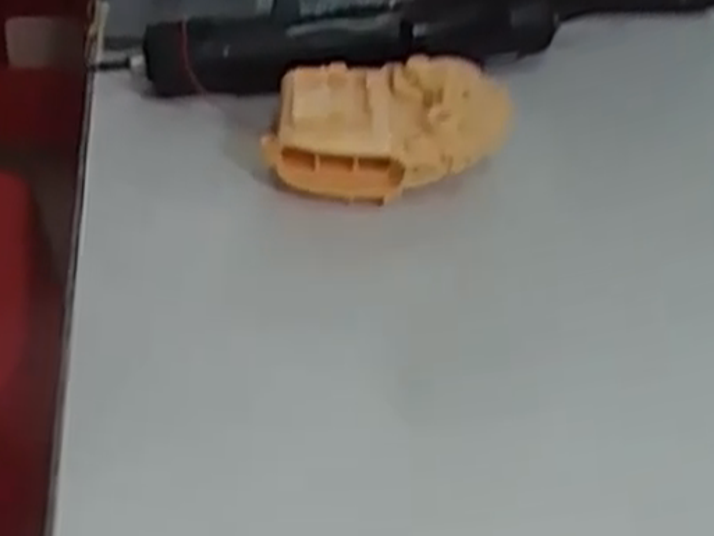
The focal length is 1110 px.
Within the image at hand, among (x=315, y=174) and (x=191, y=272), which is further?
(x=191, y=272)

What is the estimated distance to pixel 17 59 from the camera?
191.9 centimetres

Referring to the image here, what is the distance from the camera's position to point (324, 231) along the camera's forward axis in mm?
504

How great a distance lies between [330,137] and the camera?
473mm

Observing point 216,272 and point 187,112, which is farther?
point 216,272

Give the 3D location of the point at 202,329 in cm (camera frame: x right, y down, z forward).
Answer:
(-8.4, 3.3, 60.4)

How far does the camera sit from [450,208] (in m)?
0.492

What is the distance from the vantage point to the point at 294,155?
1.507 ft

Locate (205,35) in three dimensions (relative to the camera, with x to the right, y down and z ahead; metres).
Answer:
(-0.070, -0.107, 0.517)

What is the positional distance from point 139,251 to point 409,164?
191 millimetres

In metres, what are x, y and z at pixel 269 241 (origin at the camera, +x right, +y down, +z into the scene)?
(-0.041, -0.012, 0.524)

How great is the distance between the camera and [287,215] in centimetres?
49.9

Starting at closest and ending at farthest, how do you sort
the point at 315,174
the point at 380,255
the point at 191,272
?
the point at 315,174 < the point at 380,255 < the point at 191,272

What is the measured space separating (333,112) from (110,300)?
208mm

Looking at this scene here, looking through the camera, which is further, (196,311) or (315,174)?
(196,311)

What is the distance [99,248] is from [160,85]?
0.115 metres

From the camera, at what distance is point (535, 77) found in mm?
573

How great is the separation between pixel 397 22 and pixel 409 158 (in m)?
0.104

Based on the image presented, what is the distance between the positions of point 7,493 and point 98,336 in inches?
8.19

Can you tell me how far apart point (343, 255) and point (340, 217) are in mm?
36

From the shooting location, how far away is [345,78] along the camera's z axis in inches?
19.28

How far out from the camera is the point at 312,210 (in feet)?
1.603

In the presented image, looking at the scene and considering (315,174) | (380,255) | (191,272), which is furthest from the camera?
(191,272)
